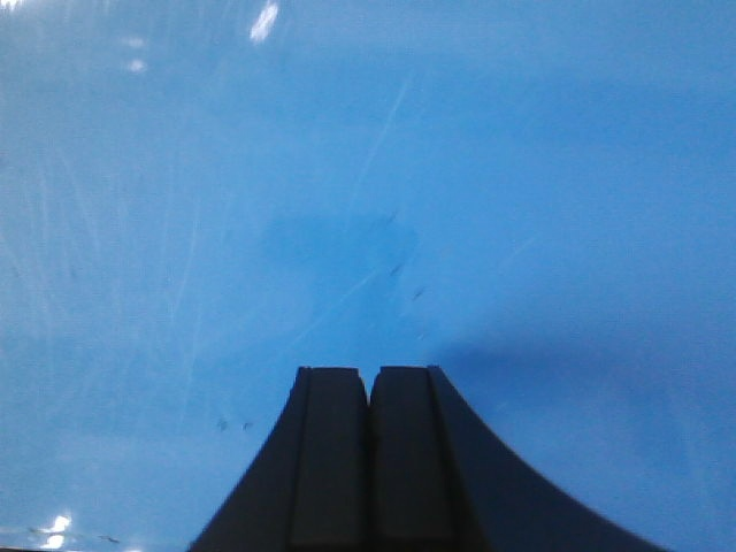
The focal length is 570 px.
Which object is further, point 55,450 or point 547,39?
point 55,450

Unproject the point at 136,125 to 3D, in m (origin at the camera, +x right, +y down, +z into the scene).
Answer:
(-0.063, -0.036, 0.159)

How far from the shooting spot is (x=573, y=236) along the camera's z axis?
0.164 m

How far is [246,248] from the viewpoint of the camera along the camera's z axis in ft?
0.541

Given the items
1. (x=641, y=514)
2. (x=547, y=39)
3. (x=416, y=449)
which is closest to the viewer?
(x=416, y=449)

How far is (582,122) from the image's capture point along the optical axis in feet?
0.524

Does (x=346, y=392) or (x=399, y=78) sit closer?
(x=346, y=392)

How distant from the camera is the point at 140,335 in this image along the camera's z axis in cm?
17.0

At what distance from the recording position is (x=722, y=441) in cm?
17.5

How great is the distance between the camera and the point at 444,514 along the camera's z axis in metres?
0.073

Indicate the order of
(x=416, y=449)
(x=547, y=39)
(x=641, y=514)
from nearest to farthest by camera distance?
(x=416, y=449) < (x=547, y=39) < (x=641, y=514)

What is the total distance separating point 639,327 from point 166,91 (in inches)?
5.95

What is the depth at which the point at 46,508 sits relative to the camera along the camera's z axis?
0.181m

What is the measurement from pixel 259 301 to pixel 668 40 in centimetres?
13.5

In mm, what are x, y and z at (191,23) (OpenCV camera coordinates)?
(-46, -62, 153)

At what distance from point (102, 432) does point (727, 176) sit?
0.204 meters

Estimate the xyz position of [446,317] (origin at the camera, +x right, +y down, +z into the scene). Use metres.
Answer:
(0.024, 0.018, 0.167)

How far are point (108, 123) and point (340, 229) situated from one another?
0.231 feet

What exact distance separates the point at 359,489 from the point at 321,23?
122mm

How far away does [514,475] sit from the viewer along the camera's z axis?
3.02 inches

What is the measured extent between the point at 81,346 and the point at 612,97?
0.554 ft

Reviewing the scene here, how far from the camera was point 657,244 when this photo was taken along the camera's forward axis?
165mm
